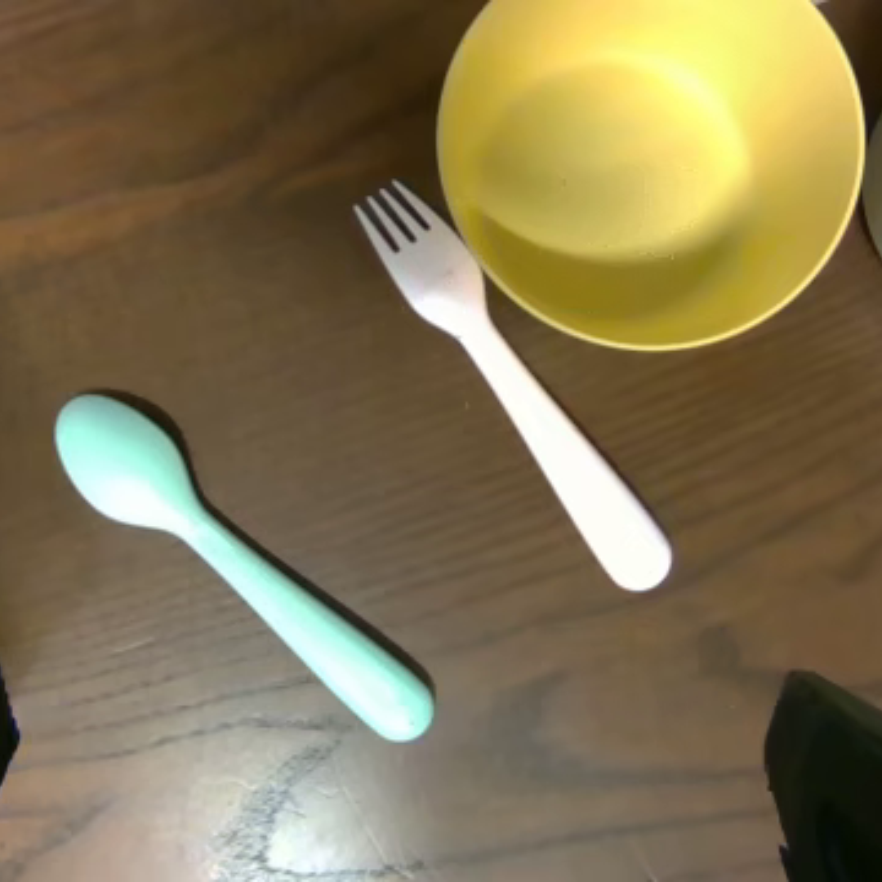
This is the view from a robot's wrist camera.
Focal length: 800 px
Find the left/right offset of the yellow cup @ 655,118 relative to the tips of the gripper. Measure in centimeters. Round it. Roughly 9 centimeters to the right.
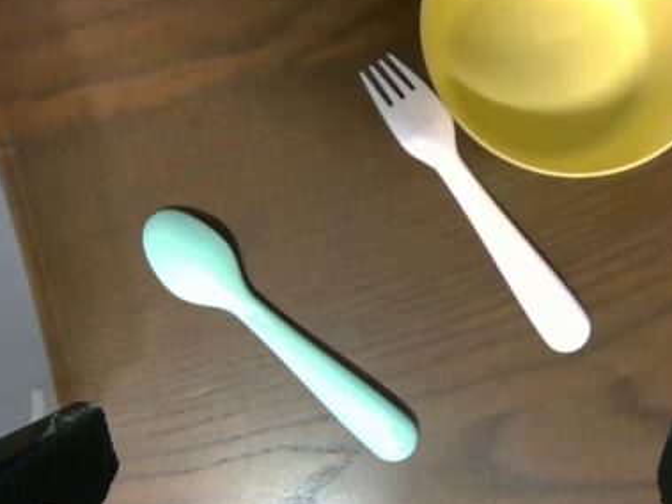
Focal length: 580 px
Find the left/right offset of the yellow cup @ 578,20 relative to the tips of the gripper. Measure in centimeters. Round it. Roughly 9 centimeters to the right.
